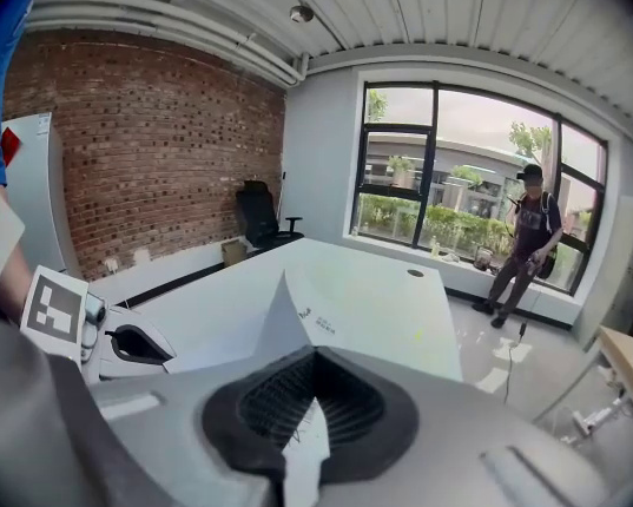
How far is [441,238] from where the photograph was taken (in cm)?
203.9

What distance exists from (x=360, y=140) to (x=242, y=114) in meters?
1.539

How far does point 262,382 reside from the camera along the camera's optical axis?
0.075m

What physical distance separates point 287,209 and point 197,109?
5.895ft

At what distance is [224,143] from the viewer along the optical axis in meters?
1.719

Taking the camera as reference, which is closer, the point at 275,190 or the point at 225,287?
the point at 225,287

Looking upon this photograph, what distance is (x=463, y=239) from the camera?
1896mm

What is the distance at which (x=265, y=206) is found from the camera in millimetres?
2123

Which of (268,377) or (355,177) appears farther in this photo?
(355,177)

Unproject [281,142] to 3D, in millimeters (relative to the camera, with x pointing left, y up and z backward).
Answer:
(537, 1694, -2424)

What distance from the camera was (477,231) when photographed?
1778 mm

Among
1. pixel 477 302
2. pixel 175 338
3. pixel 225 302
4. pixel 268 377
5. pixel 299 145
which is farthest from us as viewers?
pixel 299 145

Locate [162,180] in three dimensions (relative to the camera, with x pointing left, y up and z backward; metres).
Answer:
(1.453, 0.691, -1.298)

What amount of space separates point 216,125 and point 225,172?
547mm

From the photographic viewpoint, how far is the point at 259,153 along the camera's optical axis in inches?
86.04

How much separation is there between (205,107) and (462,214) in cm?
319.6

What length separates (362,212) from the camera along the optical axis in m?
2.497

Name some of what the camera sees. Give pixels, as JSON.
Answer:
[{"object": "person", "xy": [529, 241]}]
